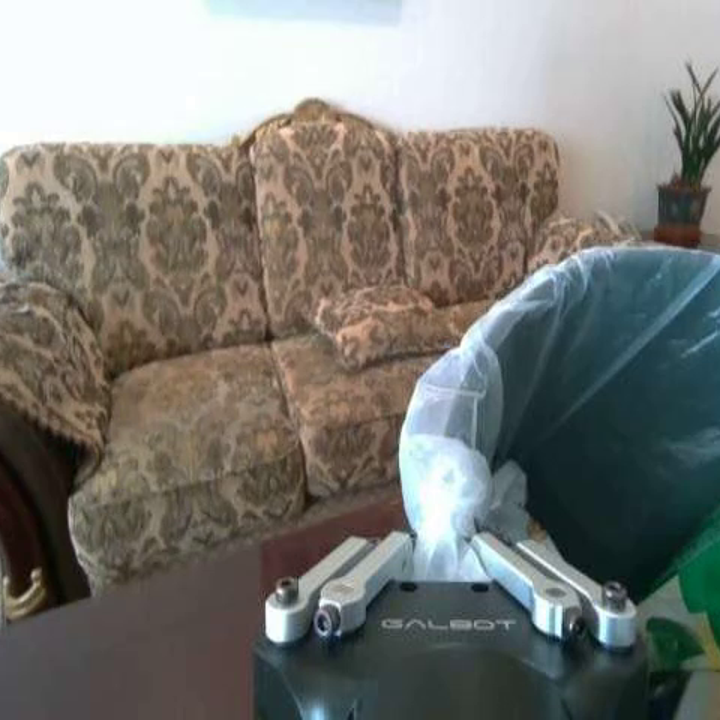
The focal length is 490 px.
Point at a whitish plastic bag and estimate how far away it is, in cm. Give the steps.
Location: (639, 375)
Edge pixels: (510, 296), (702, 516)
Size in the image = √((702 - 510)² + (516 - 296)²) = 292 px
True size ≈ 15.9 cm
Distance = focal length · true size / size in the image = 490 · 15.9 / 292 = 26.7 cm
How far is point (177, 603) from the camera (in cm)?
76.1
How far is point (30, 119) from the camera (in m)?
1.623
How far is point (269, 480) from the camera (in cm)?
121.9
